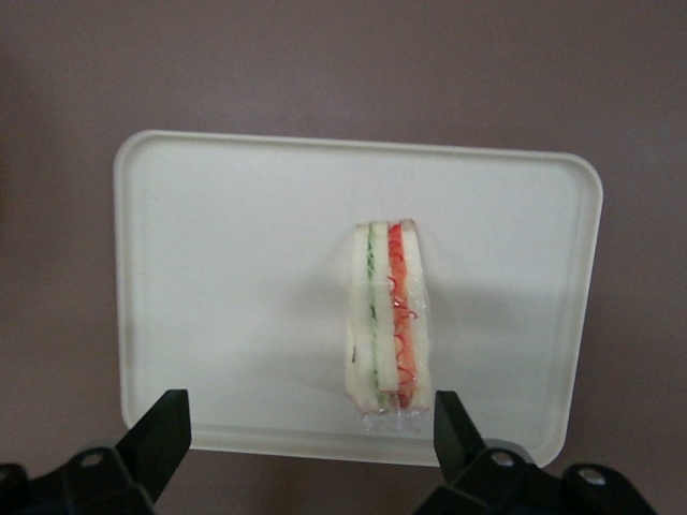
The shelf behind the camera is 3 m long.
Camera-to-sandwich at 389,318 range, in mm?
approximately 284 millimetres
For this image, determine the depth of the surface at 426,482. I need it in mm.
approximately 366 millimetres
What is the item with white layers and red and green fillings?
It is a sandwich in clear wrapping.
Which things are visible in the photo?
A wrapped sandwich, a white tray, a brown surface and two black gripper fingers are visible.
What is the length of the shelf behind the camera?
3 m
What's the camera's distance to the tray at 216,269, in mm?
approximately 342 millimetres
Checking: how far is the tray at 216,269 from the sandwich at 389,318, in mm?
approximately 151 millimetres
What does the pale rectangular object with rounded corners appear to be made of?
Plastic
